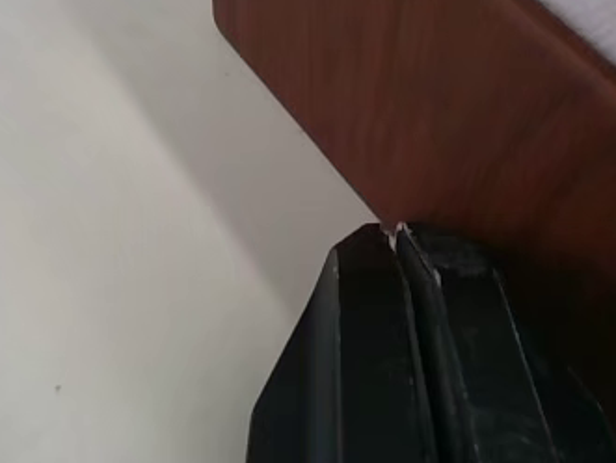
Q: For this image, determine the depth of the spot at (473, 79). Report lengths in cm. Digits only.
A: 7
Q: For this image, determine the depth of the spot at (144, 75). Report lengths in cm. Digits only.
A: 12
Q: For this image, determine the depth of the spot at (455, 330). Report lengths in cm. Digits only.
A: 7
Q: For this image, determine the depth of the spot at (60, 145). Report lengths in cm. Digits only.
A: 12
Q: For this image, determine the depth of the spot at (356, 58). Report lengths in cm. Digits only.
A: 9
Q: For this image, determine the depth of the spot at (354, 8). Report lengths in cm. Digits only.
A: 9
